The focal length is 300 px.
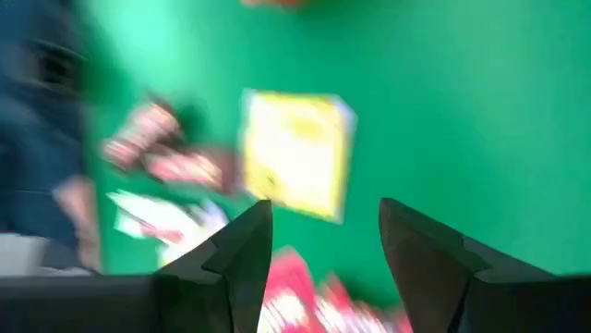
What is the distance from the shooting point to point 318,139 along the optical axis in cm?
21.1

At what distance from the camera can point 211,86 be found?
257 mm

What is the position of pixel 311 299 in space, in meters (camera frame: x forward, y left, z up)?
(0.222, -0.013, -0.100)

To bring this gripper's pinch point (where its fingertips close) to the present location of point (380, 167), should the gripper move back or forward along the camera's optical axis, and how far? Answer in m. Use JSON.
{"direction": "forward", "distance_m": 0.093}

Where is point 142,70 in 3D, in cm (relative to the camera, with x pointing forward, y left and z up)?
(29.1, 14.8, 9.2)

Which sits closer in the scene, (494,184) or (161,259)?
(494,184)

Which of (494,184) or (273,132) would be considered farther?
(273,132)

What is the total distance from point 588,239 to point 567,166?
40 millimetres

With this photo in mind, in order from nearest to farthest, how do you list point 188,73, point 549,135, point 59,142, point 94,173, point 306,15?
point 549,135, point 306,15, point 188,73, point 94,173, point 59,142

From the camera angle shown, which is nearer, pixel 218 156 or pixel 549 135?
pixel 549 135

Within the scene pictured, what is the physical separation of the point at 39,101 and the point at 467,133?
47.3 cm

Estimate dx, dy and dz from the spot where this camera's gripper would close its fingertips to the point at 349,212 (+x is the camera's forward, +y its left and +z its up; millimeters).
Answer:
(103, -29, -15)

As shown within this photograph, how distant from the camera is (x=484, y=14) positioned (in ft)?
0.571

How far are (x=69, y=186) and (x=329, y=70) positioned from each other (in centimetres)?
43.0

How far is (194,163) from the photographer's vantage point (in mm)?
234

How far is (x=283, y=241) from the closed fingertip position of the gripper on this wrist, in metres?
0.133

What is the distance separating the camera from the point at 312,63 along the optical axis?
0.219 metres

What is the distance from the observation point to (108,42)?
31.0cm

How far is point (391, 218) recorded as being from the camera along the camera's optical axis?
0.301 feet

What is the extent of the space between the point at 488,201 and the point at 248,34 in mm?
208

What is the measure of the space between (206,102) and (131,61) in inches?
4.14

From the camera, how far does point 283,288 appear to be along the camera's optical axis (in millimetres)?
227

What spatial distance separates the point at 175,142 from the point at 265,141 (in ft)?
0.294

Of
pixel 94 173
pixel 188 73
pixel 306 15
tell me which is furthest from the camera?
pixel 94 173

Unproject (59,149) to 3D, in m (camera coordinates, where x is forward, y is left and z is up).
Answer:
(0.404, 0.320, 0.021)

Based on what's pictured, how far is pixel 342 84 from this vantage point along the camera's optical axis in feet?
0.691

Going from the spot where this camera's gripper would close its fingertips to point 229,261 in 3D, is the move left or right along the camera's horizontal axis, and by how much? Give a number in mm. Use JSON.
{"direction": "left", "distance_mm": 24}
